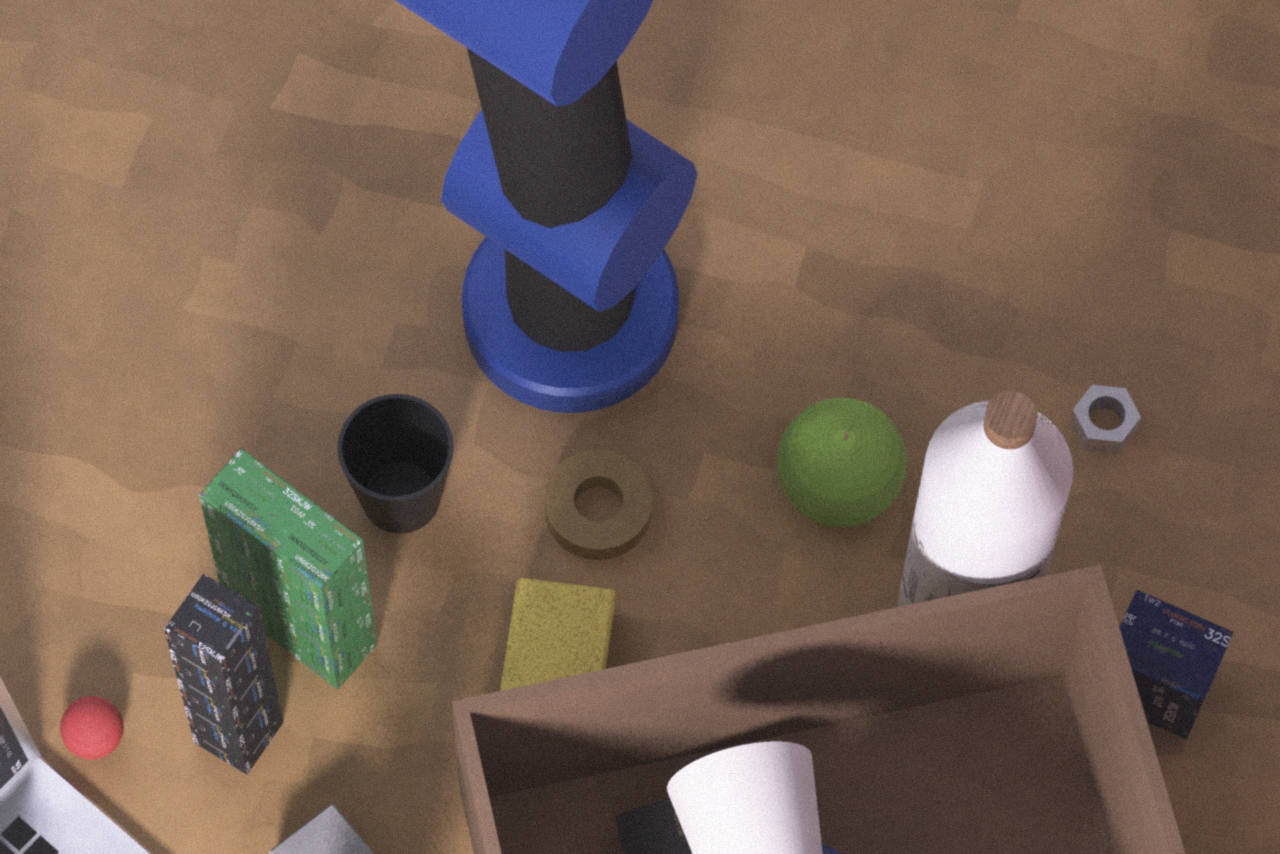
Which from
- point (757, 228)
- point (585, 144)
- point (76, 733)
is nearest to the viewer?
point (585, 144)

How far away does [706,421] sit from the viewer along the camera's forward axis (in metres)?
2.708

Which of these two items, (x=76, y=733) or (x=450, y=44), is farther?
(x=450, y=44)

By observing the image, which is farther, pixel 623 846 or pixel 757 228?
pixel 757 228

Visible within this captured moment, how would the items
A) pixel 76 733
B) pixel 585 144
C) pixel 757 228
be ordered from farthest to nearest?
pixel 757 228
pixel 76 733
pixel 585 144

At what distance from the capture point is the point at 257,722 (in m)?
2.562

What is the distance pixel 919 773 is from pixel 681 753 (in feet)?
0.496

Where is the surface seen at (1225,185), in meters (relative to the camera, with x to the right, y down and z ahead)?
(0.395, -0.163, 2.781)

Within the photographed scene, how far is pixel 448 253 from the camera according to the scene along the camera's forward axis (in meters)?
2.754

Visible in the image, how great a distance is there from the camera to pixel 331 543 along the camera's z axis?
247.3cm

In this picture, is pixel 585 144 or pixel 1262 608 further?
pixel 1262 608

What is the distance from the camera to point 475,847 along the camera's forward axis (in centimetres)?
254.1

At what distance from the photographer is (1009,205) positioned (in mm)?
2773

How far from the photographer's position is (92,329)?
8.953 ft

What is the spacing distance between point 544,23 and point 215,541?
19.90 inches

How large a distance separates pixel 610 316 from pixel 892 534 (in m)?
0.232

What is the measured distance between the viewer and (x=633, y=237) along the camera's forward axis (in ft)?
8.275

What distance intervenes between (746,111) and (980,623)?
1.517 feet

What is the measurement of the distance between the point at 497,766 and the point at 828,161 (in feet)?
1.654

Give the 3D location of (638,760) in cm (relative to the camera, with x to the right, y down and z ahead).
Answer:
(-0.1, 21.0, 260.0)

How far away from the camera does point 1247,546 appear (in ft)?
8.784

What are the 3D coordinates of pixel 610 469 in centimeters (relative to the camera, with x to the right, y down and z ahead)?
(-1.9, 2.8, 267.3)

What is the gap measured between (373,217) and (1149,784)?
68.0cm
